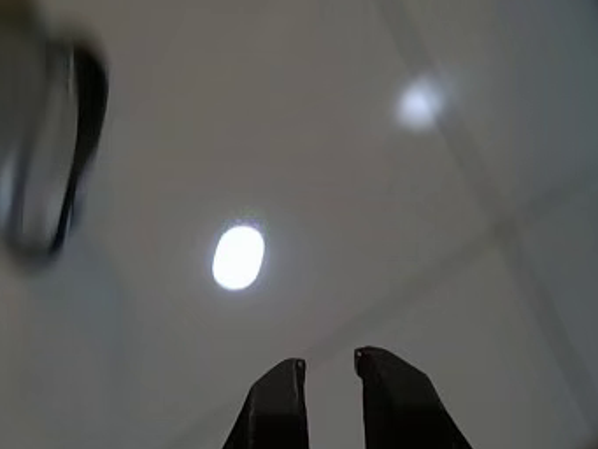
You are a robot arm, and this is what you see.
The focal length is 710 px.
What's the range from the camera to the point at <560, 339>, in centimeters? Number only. 77.9
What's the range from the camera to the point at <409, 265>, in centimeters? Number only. 69.2
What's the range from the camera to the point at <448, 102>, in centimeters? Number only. 66.3
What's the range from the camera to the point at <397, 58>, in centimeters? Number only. 64.2
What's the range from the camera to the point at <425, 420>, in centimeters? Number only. 8.5
